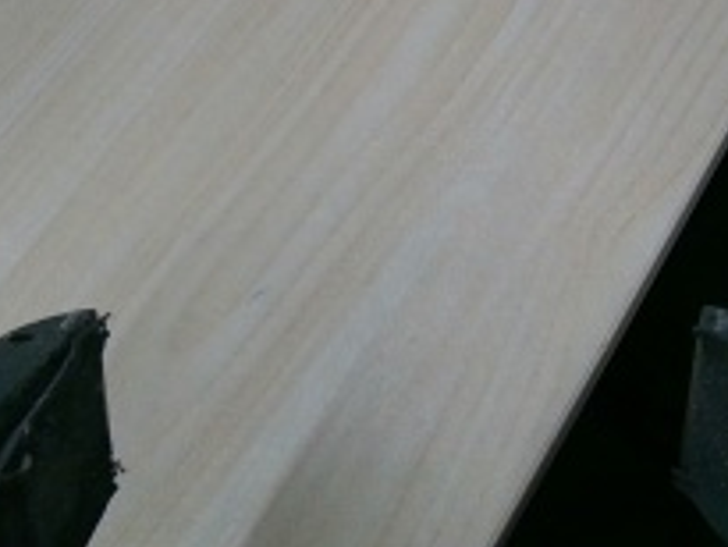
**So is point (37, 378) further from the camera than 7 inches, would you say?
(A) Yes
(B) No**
B

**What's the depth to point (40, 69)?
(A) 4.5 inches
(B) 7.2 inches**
B

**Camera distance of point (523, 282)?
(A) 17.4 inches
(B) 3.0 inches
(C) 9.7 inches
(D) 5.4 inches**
D

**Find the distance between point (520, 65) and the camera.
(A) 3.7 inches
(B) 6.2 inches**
B

